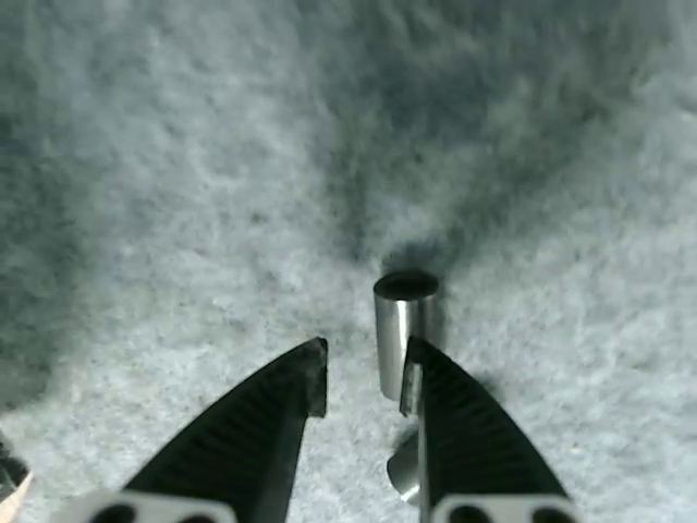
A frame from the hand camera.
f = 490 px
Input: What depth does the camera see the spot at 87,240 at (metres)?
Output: approximately 0.130 m
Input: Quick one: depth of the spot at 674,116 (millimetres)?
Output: approximately 128 mm
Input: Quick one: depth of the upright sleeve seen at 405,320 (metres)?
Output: approximately 0.133 m
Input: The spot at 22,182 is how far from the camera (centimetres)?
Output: approximately 12.4 cm
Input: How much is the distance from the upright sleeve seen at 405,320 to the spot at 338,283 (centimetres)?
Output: approximately 2.2 cm
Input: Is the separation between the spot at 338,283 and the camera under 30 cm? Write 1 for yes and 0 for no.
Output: 1
